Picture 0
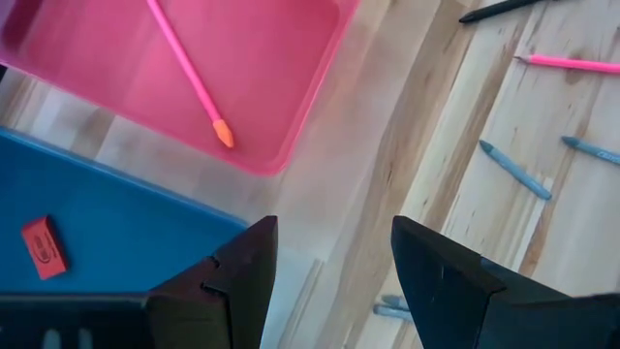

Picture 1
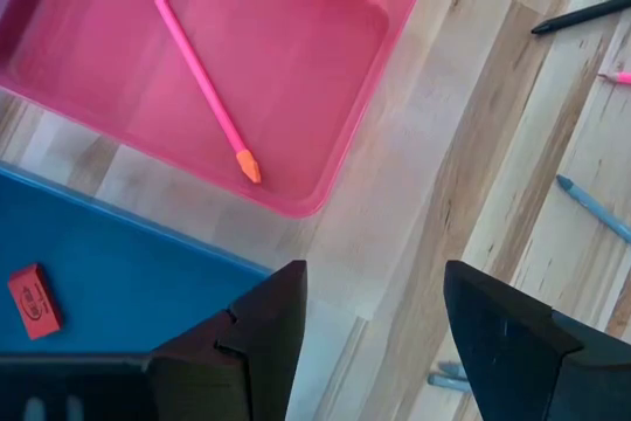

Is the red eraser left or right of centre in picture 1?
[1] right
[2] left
[2]
